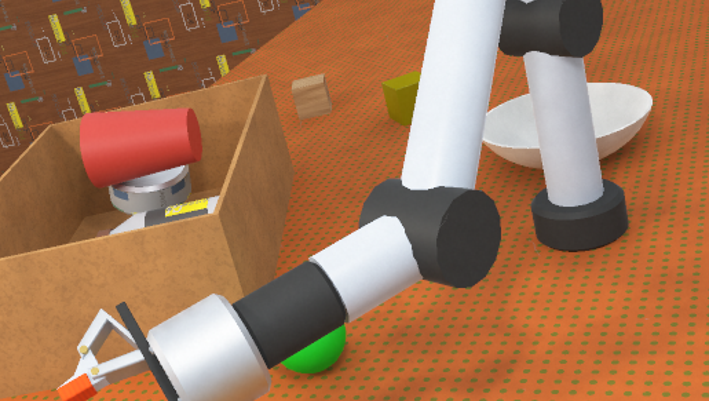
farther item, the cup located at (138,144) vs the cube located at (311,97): the cube
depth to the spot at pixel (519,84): 1217 millimeters
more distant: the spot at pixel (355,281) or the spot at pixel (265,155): the spot at pixel (265,155)
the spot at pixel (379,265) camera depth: 549 millimeters
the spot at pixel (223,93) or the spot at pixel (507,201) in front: the spot at pixel (507,201)
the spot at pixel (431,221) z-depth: 545 millimeters
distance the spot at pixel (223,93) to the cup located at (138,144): 175 millimeters
